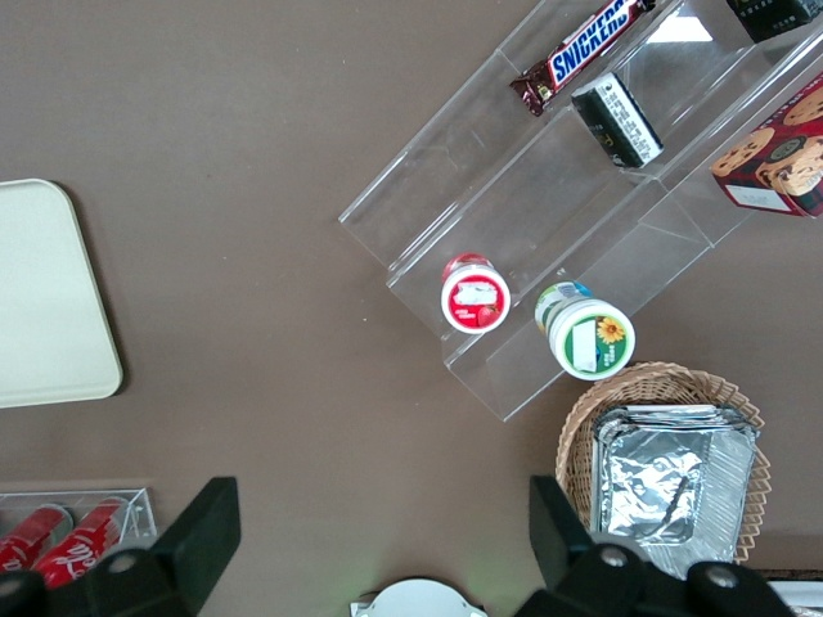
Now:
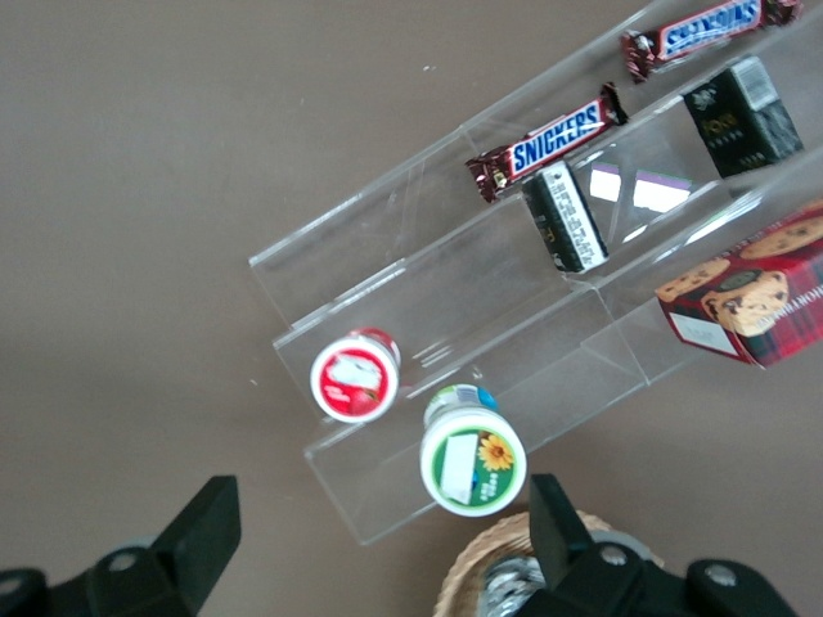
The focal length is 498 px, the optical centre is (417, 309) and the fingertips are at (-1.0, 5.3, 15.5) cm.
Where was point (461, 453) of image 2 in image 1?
[584, 336]
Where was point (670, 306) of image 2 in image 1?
[725, 180]
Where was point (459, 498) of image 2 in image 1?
[588, 368]
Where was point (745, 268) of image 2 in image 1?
[790, 135]
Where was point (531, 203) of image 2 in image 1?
[584, 113]
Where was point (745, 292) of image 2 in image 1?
[793, 160]
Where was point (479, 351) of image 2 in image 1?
[567, 253]
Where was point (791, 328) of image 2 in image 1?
out of view
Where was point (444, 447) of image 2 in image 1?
[571, 335]
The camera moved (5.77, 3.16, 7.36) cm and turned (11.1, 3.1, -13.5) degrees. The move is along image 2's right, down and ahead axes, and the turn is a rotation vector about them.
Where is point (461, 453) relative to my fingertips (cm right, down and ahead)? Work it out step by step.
In image 1: (584, 336)
Lens distortion: small
Without the rotation = (584, 336) rotated by (-11.1, -3.1, 13.5) degrees = (538, 469)
Parallax in x = 538 - 461 = 77 px
Pixels from centre = 538 - 417 = 121 px
Depth = (focal length * move right - pixels from centre * move ahead) / parallax = (498 * 5.77 - 121 * 7.36) / 77 = (2873.46 - 890.56) / 77 = 1982.9 / 77 = 25.8 cm
Right of the camera = (x - centre x) * depth / focal length = (461 - 417) * 25.8 / 498 = 2.3 cm
Down from the camera = (y - centre y) * depth / focal length = (453 - 309) * 25.8 / 498 = 7.5 cm
Offset = (right, down, depth) - fingertips = (2.3, 7.5, 25.8) - (-1.0, 5.3, 15.5) = (3.3, 2.2, 10.3) cm
Between the fingers? no
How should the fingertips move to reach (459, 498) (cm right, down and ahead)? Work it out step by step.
In image 1: (588, 368)
Lens distortion: small
Without the rotation = (588, 368) rotated by (-11.1, -3.1, 13.5) degrees = (536, 504)
Parallax in x = 536 - 459 = 77 px
Pixels from centre = 536 - 417 = 119 px
Depth = (focal length * move right - pixels from centre * move ahead) / parallax = (498 * 5.77 - 119 * 7.36) / 77 = (2873.46 - 875.84) / 77 = 1997.62 / 77 = 25.9 cm
Right of the camera = (x - centre x) * depth / focal length = (459 - 417) * 25.9 / 498 = 2.2 cm
Down from the camera = (y - centre y) * depth / focal length = (498 - 309) * 25.9 / 498 = 9.8 cm
Offset = (right, down, depth) - fingertips = (2.2, 9.8, 25.9) - (-1.0, 5.3, 15.5) = (3.2, 4.5, 10.4) cm
Between the fingers? no
